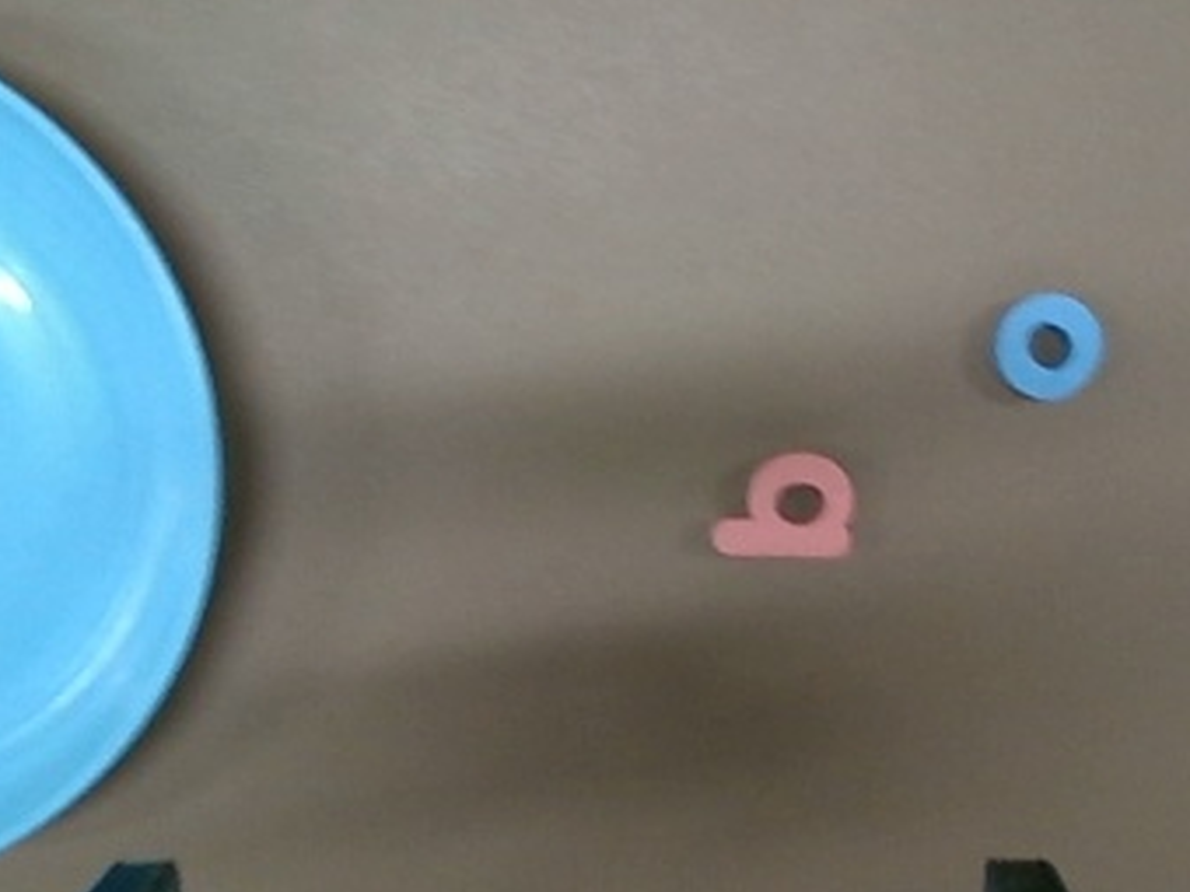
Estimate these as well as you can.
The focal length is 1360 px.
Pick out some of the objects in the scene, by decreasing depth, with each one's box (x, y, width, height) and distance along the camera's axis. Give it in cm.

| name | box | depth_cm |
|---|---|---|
| pink letter | [710, 451, 144, 109] | 32.0 |
| blue letter o | [994, 294, 112, 108] | 32.0 |

